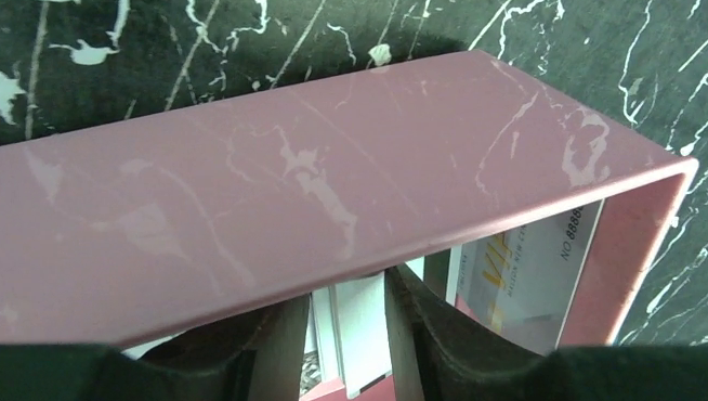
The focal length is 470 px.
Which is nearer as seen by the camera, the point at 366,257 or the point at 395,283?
the point at 366,257

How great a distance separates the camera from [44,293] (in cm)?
7.2

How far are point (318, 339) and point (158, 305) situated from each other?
0.354 feet

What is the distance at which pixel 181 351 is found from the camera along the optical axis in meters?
0.07

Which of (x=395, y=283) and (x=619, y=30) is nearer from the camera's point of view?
(x=395, y=283)

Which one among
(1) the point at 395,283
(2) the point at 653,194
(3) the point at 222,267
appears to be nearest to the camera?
(3) the point at 222,267

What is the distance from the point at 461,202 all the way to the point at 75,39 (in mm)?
89

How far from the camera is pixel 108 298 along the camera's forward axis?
2.77 inches

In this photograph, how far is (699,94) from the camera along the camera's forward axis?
0.20 metres

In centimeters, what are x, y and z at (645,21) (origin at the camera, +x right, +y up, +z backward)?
(10.0, 6.1, -16.0)

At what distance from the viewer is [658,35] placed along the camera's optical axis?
166mm

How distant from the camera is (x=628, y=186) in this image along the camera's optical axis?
0.09 m

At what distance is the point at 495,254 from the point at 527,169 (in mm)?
69

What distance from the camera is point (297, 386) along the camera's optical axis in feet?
0.40

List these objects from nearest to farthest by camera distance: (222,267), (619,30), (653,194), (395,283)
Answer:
(222,267), (653,194), (395,283), (619,30)

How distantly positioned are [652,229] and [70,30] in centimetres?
13.0

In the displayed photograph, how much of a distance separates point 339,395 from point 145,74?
6.07 inches

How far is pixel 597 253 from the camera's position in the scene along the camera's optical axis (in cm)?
11.1

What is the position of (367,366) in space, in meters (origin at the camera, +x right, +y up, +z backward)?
(0.005, -0.066, -0.185)

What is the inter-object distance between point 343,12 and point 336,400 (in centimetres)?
15.7

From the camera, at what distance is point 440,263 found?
172mm

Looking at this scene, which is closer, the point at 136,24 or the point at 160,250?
the point at 160,250

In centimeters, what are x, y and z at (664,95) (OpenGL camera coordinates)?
(12.4, 4.2, -18.7)
